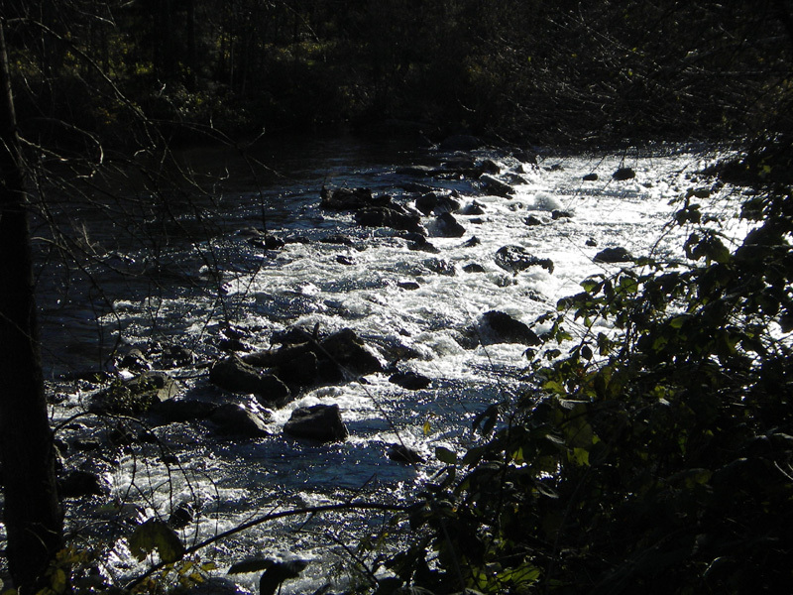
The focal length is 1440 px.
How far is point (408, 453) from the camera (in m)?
12.801
